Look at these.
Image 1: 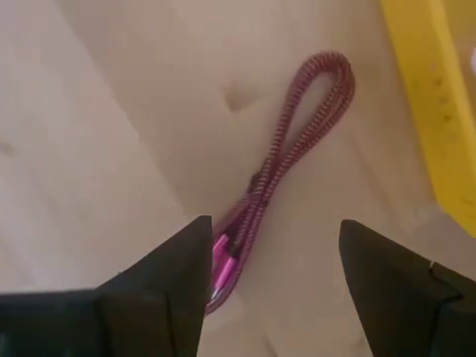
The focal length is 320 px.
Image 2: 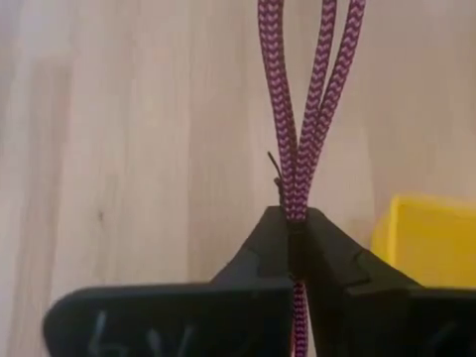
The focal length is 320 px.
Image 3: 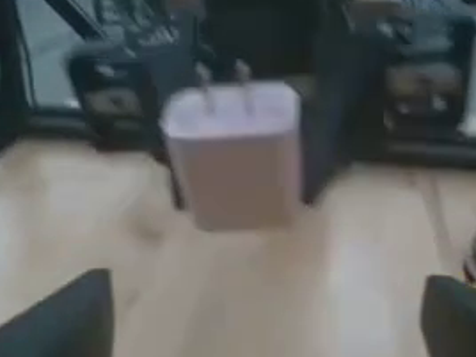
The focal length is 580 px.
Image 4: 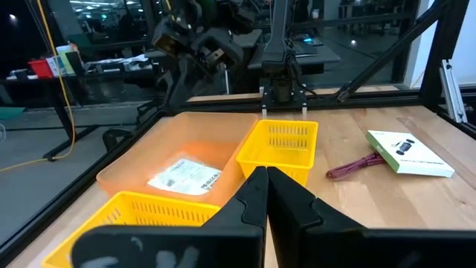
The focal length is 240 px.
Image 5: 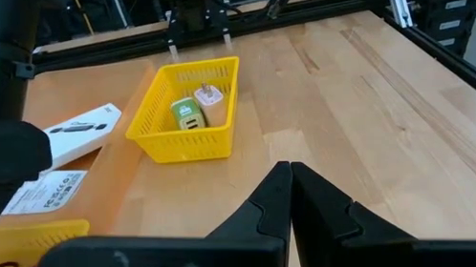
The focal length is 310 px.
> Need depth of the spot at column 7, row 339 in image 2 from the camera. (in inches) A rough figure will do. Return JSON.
{"value_in": 9}
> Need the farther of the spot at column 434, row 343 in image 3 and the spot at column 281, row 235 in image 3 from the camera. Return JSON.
{"value": "spot at column 281, row 235 in image 3"}
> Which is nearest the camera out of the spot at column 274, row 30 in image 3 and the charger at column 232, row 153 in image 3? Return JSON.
{"value": "charger at column 232, row 153 in image 3"}
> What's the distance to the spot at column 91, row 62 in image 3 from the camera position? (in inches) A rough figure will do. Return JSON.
{"value_in": 11}
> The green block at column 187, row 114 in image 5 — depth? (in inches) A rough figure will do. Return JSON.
{"value_in": 15}
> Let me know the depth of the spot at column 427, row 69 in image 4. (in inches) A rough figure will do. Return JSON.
{"value_in": 22}
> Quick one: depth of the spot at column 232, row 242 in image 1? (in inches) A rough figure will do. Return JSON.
{"value_in": 6}
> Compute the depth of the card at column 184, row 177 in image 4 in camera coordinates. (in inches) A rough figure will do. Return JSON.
{"value_in": 16}
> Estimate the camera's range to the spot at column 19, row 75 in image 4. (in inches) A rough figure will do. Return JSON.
{"value_in": 84}
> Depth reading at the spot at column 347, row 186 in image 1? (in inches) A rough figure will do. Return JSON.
{"value_in": 7}
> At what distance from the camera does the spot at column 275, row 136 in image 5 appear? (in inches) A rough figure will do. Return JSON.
{"value_in": 15}
